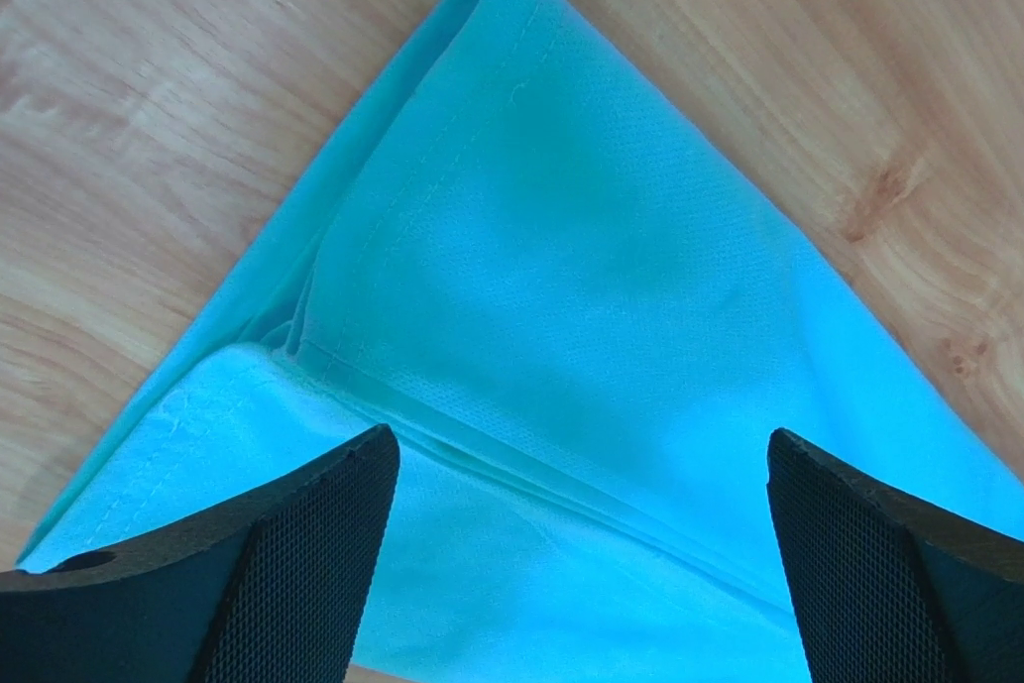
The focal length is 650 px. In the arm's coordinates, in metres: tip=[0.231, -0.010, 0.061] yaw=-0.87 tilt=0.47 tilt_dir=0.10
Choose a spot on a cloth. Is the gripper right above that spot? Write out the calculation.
Cloth: at (523, 287)
Going straight down, the gripper lands at: (531, 335)
Offset right in the image ≈ -0.002 m
Offset up in the image ≈ 0.016 m
Image right, in the arm's axes = (cos(yaw), sin(yaw)) = (cos(-0.87), sin(-0.87)) = (0.645, -0.764)
Image up, in the arm's axes = (-sin(yaw), cos(yaw)) = (0.764, 0.645)
Move = offset right · image right + offset up · image up = -0.002 · (0.645, -0.764) + 0.016 · (0.764, 0.645) = (0.011, 0.012) m
Target = tip + move = (0.231, -0.010) + (0.011, 0.012) = (0.242, 0.002) m
Length of the move = √(0.011² + 0.012²) = 0.016 m
Lined up (within 0.02 m)? 0.016 < 0.02, so yes
